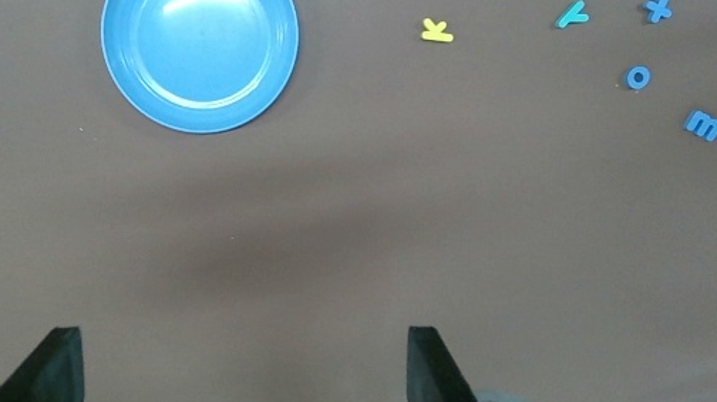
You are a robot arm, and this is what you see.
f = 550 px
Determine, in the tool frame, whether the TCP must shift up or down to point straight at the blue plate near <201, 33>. To aim directly at the blue plate near <201, 33>, the end effector must shift, in its own frame, up.
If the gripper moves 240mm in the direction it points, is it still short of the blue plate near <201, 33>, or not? Yes
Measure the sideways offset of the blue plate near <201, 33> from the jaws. The off-center distance of the blue plate near <201, 33> from the gripper centerline is 0.073m to the left.
